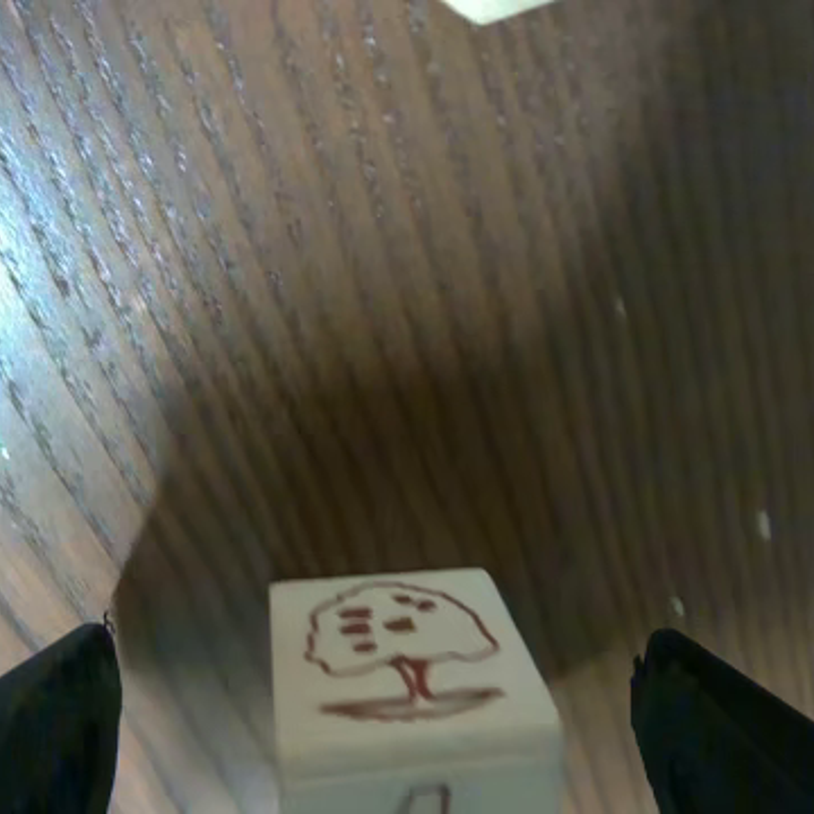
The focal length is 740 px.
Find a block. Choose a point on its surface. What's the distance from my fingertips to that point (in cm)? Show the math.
Where the fingertips would meet: pixel (371, 668), depth ≈ 9.5 cm
Block: pixel (414, 715), depth ≈ 7.4 cm
Ahead = object depth - fingertip depth = 7.4 - 9.5 = -2.1 cm
Right of the fingertips ≈ 0.5 cm
Down from the fingertips ≈ -0.3 cm
Straight-line distance = √(ahead² + right² + down²) = √((-2.1)² + 0.5² + (-0.3)²) = 2.2 cm
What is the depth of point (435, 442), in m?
0.095
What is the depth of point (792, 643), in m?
0.119
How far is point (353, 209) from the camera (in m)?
0.082
